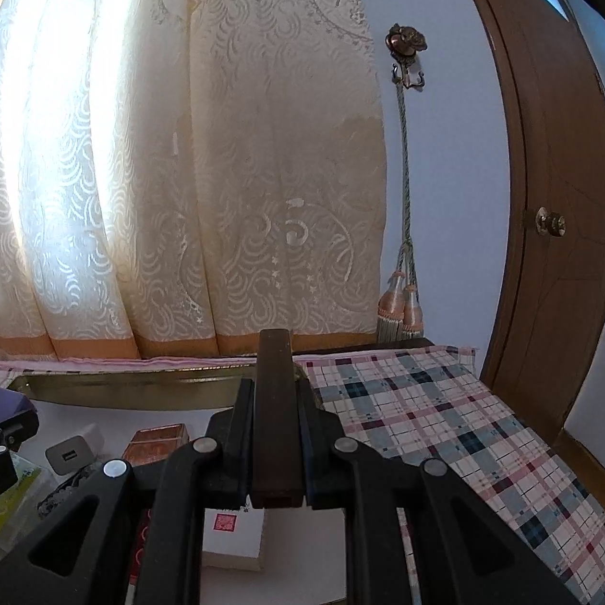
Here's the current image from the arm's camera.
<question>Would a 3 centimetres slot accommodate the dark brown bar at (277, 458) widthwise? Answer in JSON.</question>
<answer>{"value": true}</answer>
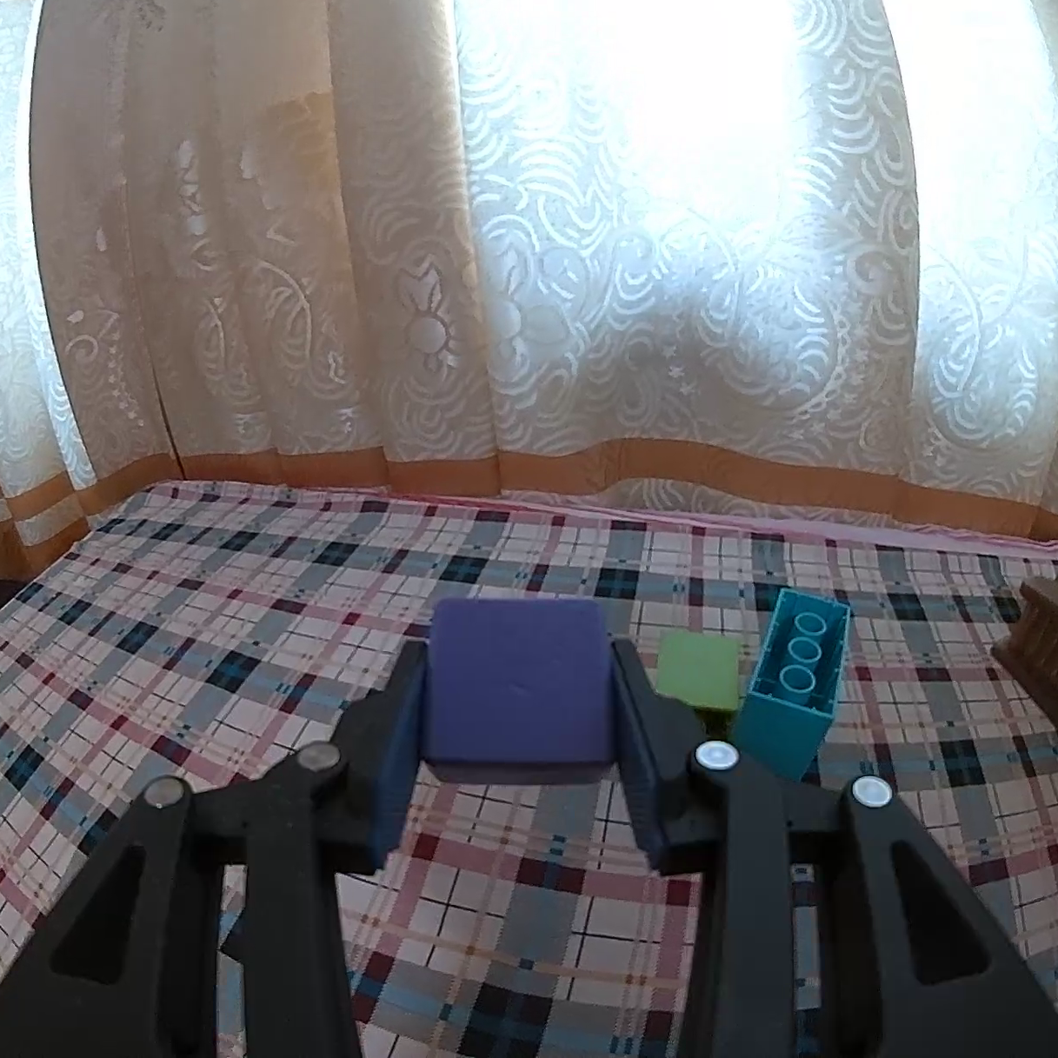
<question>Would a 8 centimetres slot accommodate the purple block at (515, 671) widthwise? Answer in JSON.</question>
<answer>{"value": true}</answer>
